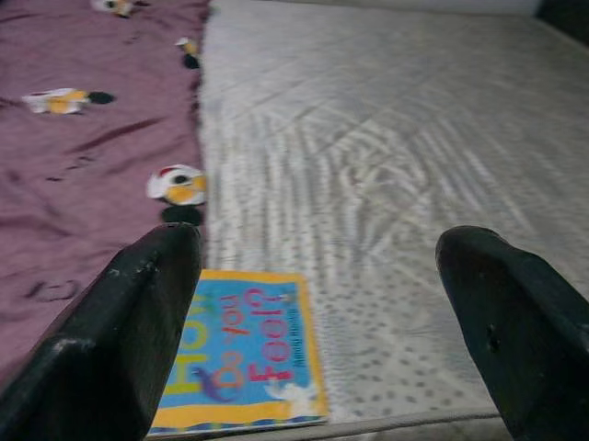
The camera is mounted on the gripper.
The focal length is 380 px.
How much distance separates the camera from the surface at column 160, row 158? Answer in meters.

0.572m.

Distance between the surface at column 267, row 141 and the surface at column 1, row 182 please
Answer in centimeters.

39.1cm.

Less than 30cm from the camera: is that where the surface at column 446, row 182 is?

No.

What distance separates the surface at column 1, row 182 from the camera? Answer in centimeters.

48.5cm.

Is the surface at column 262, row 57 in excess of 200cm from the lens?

No.

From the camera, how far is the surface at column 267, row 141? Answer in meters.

0.668m.

